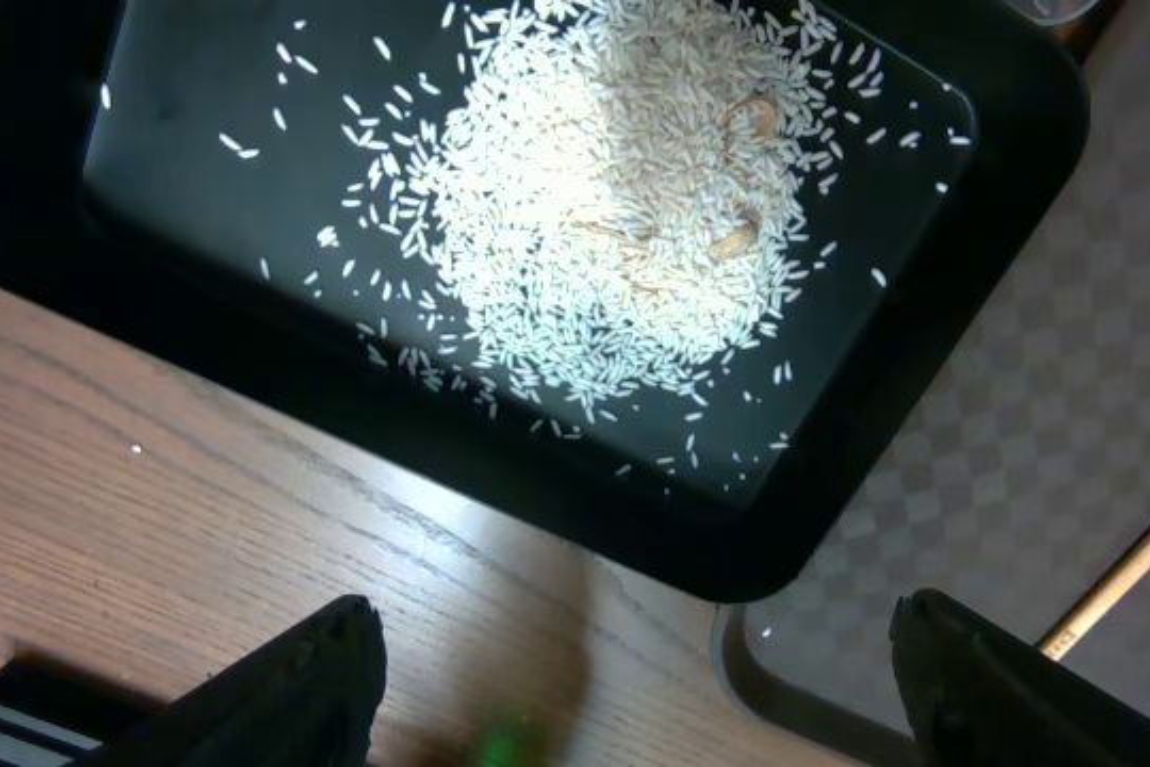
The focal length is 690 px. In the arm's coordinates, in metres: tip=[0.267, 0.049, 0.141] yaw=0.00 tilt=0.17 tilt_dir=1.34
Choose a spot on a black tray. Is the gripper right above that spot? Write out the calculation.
Black tray: at (58, 243)
Where the gripper would land: (614, 357)
Error right in the image ≈ -0.175 m
Error up in the image ≈ 0.038 m
Image right, in the arm's axes = (cos(yaw), sin(yaw)) = (cos(0.00), sin(0.00)) = (1.000, 0.000)
Image up, in the arm's axes = (-sin(yaw), cos(yaw)) = (0.000, 1.000)
Move = error right × image right + error up × image up = -0.175 × (1.000, 0.000) + 0.038 × (0.000, 1.000) = (-0.175, 0.038) m
Goal = tip + move = (0.267, 0.049) + (-0.175, 0.038) = (0.092, 0.087) m
Length of the move = √((-0.175)² + 0.038²) = 0.179 m
Lined up (within 0.02 m)? 0.179 ≥ 0.02, so no
